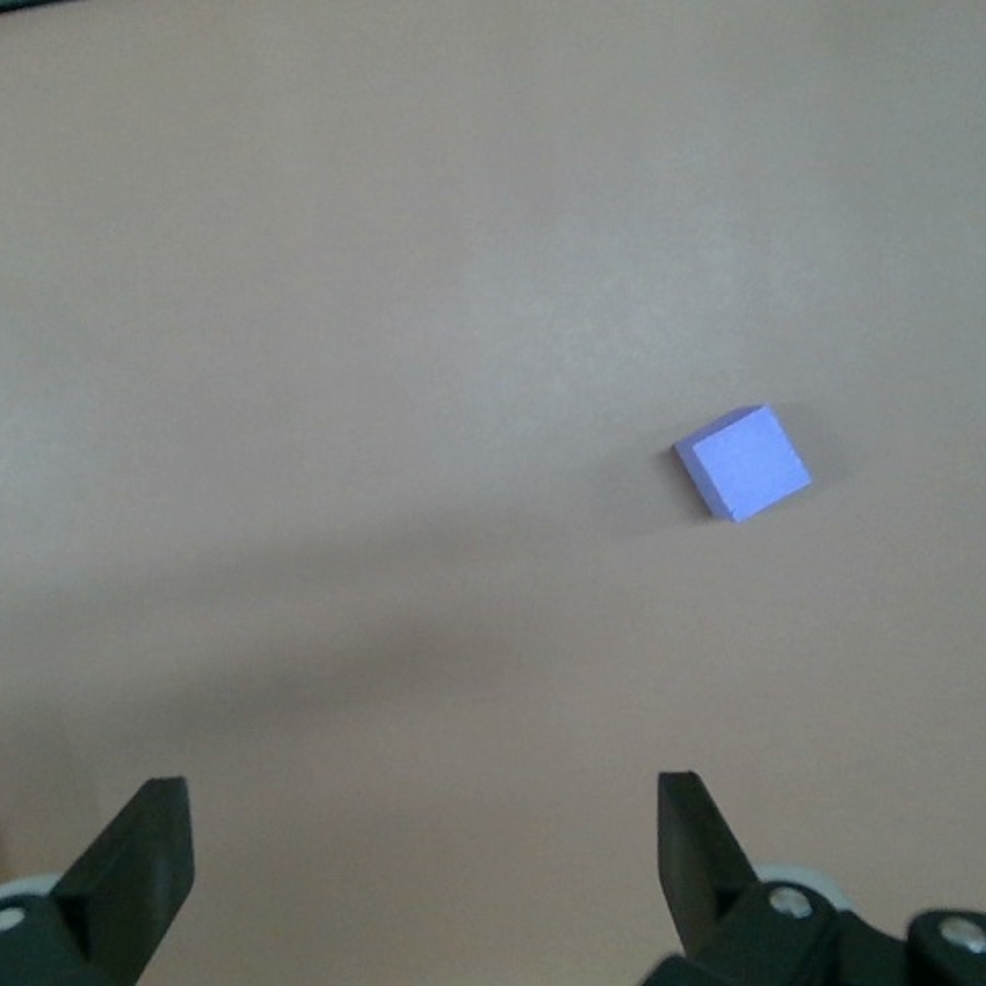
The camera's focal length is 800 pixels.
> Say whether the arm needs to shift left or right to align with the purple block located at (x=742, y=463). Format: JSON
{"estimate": "right"}
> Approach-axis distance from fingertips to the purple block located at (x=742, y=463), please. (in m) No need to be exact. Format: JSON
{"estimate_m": 0.38}
